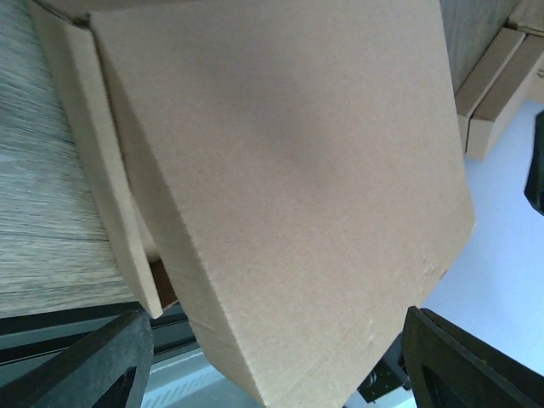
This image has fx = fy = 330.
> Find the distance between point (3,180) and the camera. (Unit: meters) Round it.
Roughly 0.11 meters from the viewpoint.
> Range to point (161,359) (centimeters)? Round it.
Somewhere near 25 centimeters.
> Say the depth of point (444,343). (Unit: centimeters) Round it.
It's 7 centimeters away.
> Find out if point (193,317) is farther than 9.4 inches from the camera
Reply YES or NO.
NO
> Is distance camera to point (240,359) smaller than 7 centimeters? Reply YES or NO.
NO
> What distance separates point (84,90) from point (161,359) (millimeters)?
approx 226 millimeters
